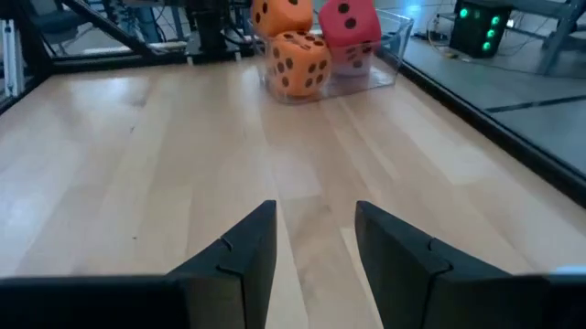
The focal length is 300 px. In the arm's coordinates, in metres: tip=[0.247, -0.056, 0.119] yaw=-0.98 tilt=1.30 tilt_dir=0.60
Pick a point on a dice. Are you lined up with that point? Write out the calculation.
Dice: pixel (298, 63)
Where the gripper would land if lowered straight down: below the image
Gap right in the image ≈ -0.003 m
Gap up in the image ≈ 0.374 m
Image right, in the arm's axes = (cos(yaw), sin(yaw)) = (cos(-0.98), sin(-0.98)) = (0.557, -0.830)
Image up, in the arm's axes = (-sin(yaw), cos(yaw)) = (0.830, 0.557)
Move = gap right × image right + gap up × image up = -0.003 × (0.557, -0.830) + 0.374 × (0.830, 0.557) = (0.309, 0.211) m
Goal = tip + move = (0.247, -0.056) + (0.309, 0.211) = (0.556, 0.155) m
Distance to move = √(0.309² + 0.211²) = 0.374 m
Lined up (within 0.02 m)? 0.374 ≥ 0.02, so no
